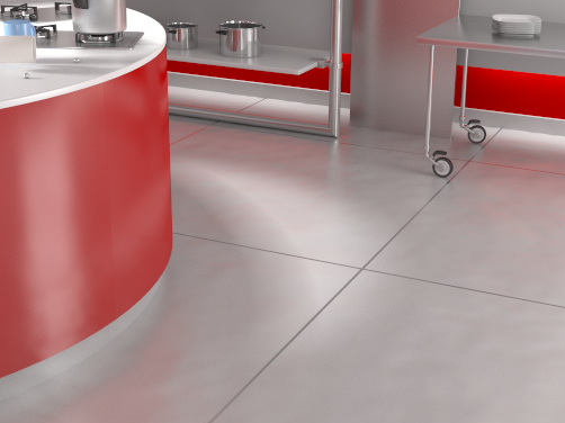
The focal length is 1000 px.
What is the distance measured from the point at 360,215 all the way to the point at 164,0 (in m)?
2.36

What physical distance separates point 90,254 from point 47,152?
0.38 m

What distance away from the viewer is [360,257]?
12.8 feet

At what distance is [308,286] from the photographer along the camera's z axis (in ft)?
12.0

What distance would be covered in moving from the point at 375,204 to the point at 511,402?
1680 millimetres

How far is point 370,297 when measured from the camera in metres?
3.55

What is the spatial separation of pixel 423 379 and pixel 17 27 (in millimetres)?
1619

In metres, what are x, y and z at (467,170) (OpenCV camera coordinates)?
(0.92, -0.20, 4.91)

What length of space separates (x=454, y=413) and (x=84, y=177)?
1261 millimetres

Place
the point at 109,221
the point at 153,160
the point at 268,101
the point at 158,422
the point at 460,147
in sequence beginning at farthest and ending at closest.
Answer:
the point at 268,101
the point at 460,147
the point at 153,160
the point at 109,221
the point at 158,422

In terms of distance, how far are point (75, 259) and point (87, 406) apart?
42 cm

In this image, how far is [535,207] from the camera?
442 centimetres

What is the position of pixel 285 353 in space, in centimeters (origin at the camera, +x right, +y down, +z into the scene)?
(1, 45, 317)

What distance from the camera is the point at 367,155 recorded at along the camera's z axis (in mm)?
5129

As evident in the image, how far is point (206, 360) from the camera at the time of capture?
313 cm

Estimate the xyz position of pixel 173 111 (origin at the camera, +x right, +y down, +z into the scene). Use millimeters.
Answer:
(-630, -580, 5816)

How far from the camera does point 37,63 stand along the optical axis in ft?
10.0

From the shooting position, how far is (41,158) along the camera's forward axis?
2.76m

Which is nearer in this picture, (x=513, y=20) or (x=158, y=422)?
(x=158, y=422)

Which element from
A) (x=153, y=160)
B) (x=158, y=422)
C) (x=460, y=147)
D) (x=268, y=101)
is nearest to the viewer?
(x=158, y=422)

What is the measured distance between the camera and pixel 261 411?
2860mm

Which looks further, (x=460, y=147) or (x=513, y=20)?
(x=460, y=147)
